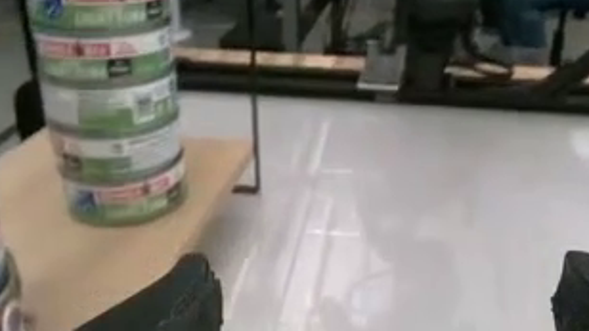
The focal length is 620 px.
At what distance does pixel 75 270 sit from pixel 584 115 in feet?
1.959

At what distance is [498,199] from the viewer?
0.545m

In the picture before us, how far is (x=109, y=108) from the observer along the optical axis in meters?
0.387

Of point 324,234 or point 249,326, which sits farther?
point 324,234

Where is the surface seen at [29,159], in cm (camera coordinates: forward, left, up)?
(52.2, 21.8, 0.4)

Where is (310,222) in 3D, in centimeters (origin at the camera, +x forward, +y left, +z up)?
(51.5, -1.4, -4.8)

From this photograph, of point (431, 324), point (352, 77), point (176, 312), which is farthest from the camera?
point (352, 77)

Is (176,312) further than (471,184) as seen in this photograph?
No

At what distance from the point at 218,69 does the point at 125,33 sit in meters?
0.466

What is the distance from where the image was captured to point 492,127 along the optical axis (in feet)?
2.257

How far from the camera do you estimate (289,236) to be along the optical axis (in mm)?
498

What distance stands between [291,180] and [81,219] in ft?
0.692

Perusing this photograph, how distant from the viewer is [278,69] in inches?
33.05

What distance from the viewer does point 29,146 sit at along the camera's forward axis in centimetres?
54.6

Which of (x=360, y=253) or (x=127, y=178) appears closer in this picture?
(x=127, y=178)

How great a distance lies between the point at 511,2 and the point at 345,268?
7.272ft

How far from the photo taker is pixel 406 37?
73.4cm

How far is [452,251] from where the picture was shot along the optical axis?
1.552 feet

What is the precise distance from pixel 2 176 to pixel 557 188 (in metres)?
0.476

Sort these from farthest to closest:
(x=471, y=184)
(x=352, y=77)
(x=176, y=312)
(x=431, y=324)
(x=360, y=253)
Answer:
(x=352, y=77) > (x=471, y=184) > (x=360, y=253) > (x=431, y=324) > (x=176, y=312)

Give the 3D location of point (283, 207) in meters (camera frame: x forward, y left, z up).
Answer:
(0.539, 0.008, -0.037)

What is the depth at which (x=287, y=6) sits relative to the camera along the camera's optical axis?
2.132 meters

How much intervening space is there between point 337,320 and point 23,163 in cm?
29.0
